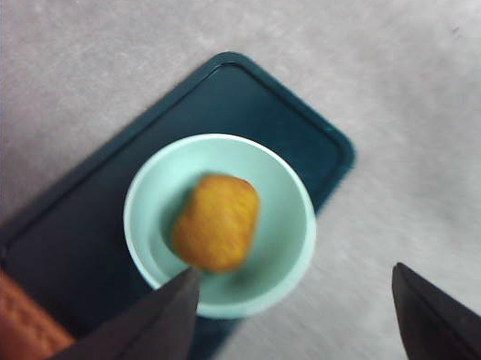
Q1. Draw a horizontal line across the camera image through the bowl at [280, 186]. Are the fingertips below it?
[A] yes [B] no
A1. [A]

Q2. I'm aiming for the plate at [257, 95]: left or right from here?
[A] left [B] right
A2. [A]

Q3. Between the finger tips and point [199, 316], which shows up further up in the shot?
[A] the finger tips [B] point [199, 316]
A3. [A]

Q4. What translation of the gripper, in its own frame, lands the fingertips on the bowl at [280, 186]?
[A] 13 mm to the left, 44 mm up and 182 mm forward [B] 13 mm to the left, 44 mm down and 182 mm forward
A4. [B]

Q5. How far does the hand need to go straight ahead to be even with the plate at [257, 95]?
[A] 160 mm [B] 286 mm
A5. [B]

